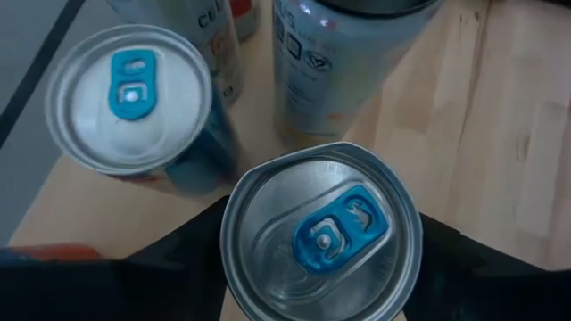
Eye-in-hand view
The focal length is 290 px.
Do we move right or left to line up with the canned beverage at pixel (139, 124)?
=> left
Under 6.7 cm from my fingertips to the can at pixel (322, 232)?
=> Yep
